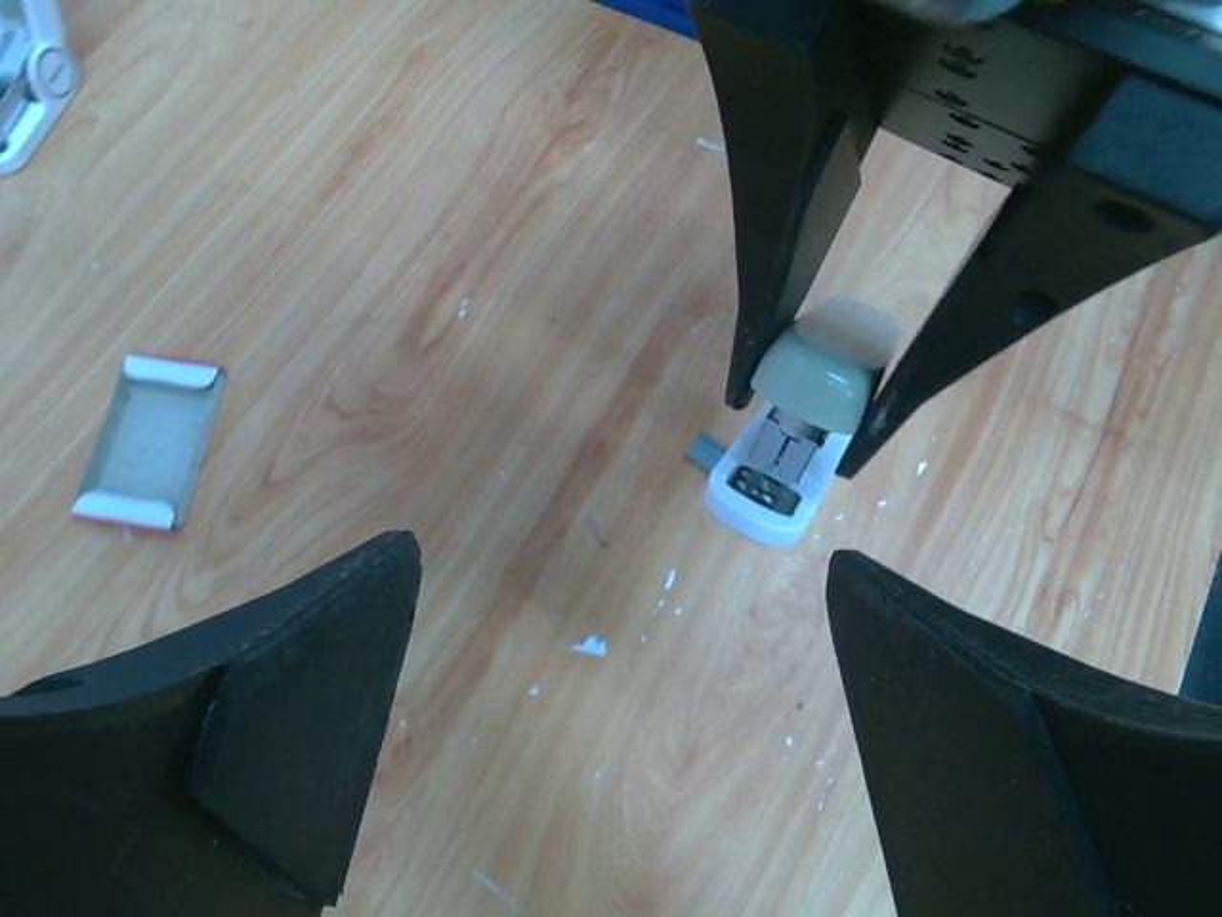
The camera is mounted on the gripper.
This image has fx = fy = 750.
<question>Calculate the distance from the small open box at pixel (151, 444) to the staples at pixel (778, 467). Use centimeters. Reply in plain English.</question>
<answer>About 25.7 cm.</answer>
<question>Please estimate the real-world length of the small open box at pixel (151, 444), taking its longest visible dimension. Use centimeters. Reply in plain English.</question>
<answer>Around 7.0 cm long.</answer>
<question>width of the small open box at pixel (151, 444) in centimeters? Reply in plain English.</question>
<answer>I'd put it at 4.3 cm.</answer>
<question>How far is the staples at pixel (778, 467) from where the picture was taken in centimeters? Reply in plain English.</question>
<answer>I'd say 19.7 cm.</answer>
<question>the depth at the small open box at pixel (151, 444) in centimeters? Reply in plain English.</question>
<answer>The depth is 30.3 cm.</answer>
